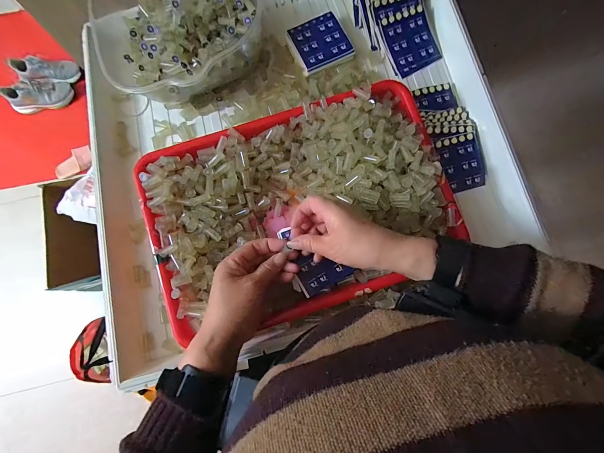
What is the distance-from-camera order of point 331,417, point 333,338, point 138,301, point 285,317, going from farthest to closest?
point 138,301 → point 285,317 → point 333,338 → point 331,417

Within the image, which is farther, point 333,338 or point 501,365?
point 333,338

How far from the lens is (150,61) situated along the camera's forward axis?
407mm

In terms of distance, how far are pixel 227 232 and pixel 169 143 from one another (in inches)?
7.09

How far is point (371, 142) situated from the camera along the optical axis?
387 millimetres

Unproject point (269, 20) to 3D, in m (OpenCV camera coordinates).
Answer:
(-0.054, -0.345, 0.494)

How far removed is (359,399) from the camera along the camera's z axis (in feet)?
0.571

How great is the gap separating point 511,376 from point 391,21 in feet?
1.622

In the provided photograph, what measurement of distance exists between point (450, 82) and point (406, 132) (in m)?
0.163

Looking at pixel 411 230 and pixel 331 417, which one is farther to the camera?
pixel 411 230

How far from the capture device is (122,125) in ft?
1.543

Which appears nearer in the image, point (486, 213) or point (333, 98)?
point (333, 98)

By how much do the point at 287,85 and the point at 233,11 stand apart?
0.404 ft

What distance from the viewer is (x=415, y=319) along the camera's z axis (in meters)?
0.240

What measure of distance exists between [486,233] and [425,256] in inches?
9.40

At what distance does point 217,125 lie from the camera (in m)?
0.451

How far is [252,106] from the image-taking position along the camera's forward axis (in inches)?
17.52

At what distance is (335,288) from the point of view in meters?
0.380

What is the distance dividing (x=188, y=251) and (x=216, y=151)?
5.43 inches

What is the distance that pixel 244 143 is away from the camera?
1.305 ft

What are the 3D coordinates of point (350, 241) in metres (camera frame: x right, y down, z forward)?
(0.050, 0.016, 0.304)

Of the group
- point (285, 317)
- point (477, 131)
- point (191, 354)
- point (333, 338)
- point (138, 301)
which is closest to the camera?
point (333, 338)

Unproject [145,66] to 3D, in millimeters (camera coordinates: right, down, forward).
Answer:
(-217, -222, 407)
